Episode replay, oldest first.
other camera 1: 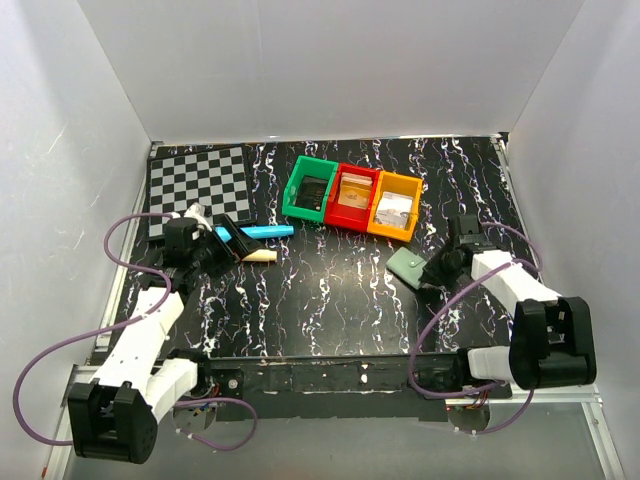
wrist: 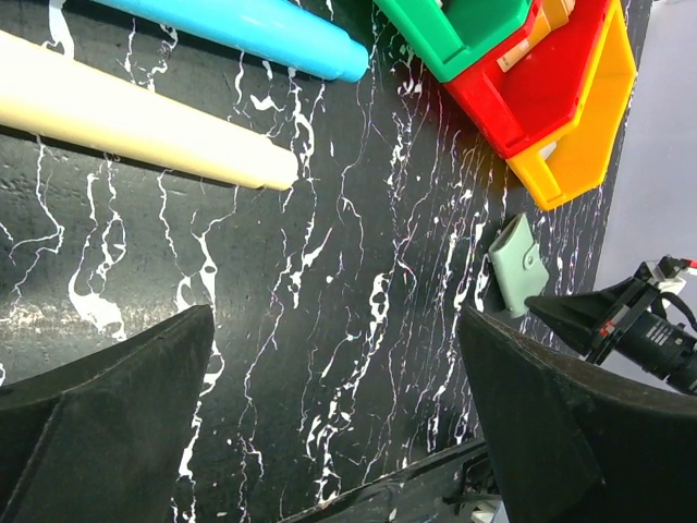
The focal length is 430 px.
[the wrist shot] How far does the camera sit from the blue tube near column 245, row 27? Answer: ~21.6cm
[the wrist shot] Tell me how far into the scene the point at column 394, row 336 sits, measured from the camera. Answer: ~39.0cm
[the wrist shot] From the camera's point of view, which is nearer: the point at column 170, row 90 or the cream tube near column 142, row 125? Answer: The cream tube near column 142, row 125
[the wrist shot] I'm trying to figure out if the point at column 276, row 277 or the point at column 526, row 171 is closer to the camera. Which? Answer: The point at column 276, row 277
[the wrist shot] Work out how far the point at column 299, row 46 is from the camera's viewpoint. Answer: ~24.1cm
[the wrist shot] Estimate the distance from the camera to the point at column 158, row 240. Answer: ~23.4cm
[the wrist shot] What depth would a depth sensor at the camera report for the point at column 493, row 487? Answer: ~58.0cm
